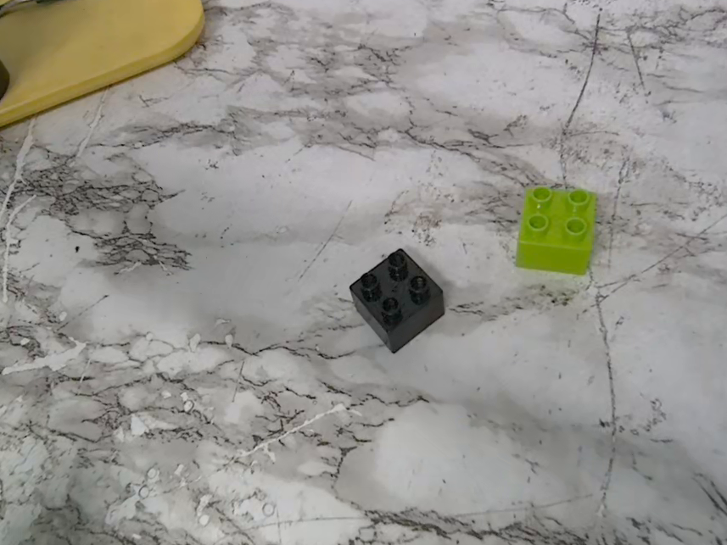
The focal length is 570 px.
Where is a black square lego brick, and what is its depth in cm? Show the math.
Location: (398, 298)
Endpoints: (374, 268), (422, 329)
Apparent size = √((422 − 374)² + (329 − 268)²) = 78 px
Physical size ≈ 3.5 cm
Distance from the camera = focal length × physical size / apparent size = 570 × 3.5 / 78 = 25.6 cm
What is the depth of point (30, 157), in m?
0.405
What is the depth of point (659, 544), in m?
0.208
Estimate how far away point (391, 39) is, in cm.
38.8
